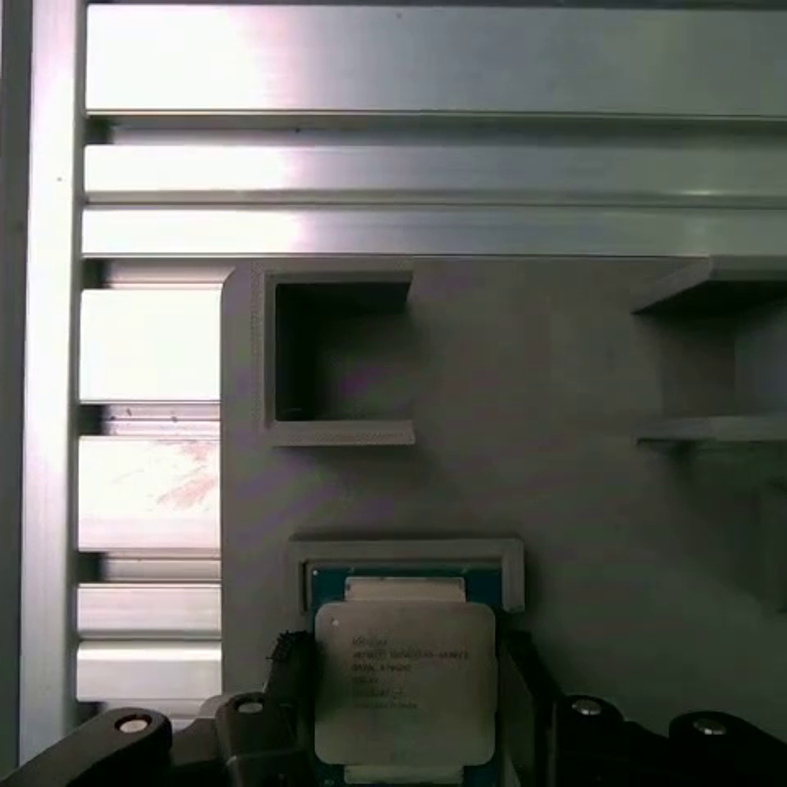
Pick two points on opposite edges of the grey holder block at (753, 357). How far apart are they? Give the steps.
Physical size ~ 3.7 cm
Endpoints: (751, 260), (755, 440)
Size in the image = sqrt((755 - 751)**2 + (440 - 260)**2) = 180 px
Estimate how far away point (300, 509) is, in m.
0.168
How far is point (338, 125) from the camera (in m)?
0.179
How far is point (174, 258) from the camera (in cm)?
17.9
